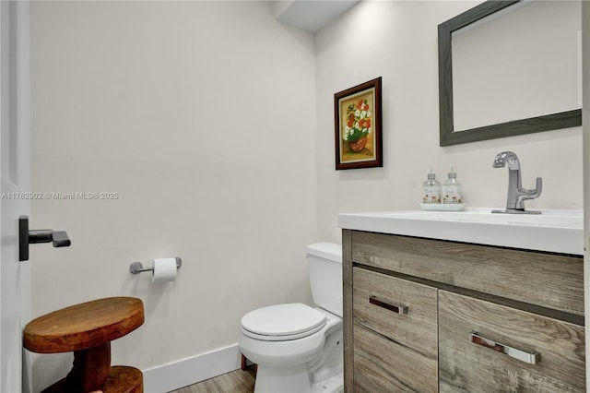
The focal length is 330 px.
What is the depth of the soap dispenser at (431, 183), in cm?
153.8
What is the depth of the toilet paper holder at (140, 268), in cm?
169.9
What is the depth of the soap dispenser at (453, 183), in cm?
146.1
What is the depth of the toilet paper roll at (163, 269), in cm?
169.5
